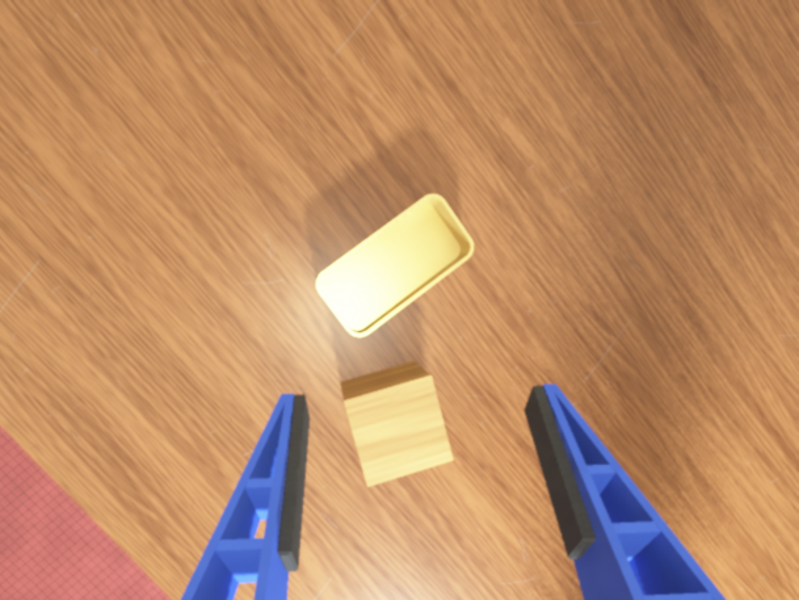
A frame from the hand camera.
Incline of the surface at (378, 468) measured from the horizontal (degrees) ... 0
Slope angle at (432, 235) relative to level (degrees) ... 0
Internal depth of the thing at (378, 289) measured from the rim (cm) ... 2.0
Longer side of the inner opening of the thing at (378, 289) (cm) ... 8.3
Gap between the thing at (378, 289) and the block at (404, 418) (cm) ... 2.6
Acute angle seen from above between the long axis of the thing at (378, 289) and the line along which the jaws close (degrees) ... 35
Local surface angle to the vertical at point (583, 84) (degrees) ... 90
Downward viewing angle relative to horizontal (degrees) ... 80
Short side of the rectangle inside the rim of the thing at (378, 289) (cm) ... 3.9
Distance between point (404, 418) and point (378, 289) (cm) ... 7.9
